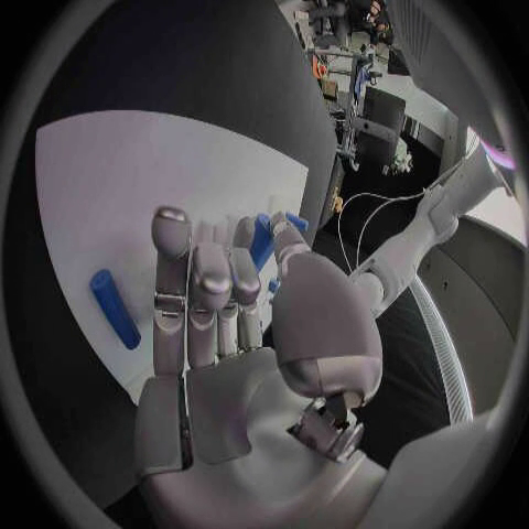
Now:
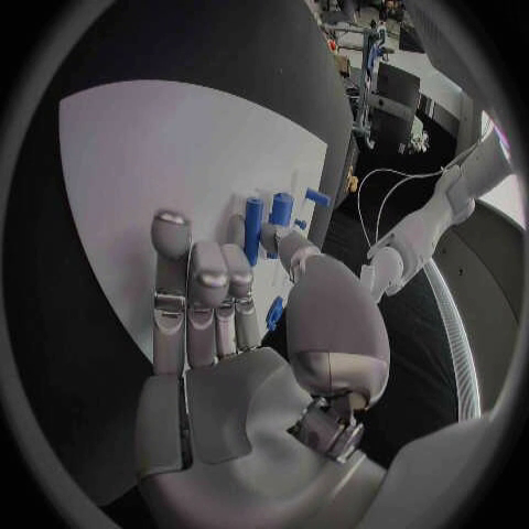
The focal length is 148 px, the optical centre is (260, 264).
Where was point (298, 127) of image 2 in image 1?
[275, 152]
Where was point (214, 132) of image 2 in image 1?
[181, 161]
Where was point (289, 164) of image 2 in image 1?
[265, 190]
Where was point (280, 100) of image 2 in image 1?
[256, 125]
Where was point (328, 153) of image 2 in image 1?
[310, 177]
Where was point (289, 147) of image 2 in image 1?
[265, 172]
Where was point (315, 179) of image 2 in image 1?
[295, 203]
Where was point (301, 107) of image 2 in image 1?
[280, 131]
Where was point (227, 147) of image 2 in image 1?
[195, 175]
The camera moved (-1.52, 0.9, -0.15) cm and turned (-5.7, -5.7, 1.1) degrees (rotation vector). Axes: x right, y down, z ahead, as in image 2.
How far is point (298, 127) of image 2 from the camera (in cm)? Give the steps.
In image 1: (275, 152)
Lens distortion: too large to triangulate
Depth ≈ 15.7 cm
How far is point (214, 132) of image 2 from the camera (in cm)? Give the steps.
In image 1: (181, 161)
Lens distortion: too large to triangulate
Depth ≈ 8.5 cm
